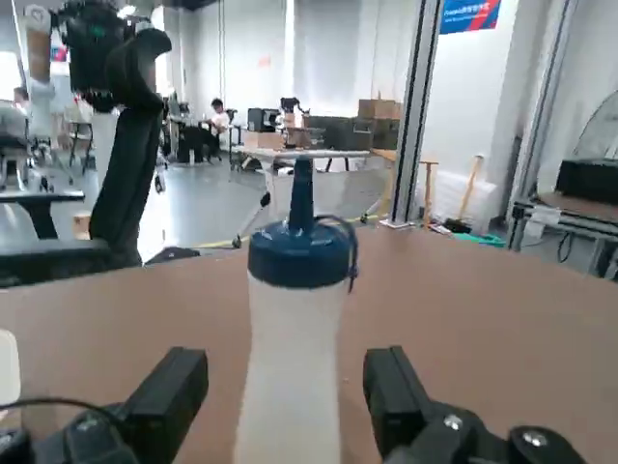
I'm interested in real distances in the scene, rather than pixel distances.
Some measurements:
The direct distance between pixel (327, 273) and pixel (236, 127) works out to five hundred eighty-two centimetres.
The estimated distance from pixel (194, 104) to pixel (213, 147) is ninety-six centimetres.
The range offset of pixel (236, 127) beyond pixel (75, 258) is four hundred eighty-one centimetres.
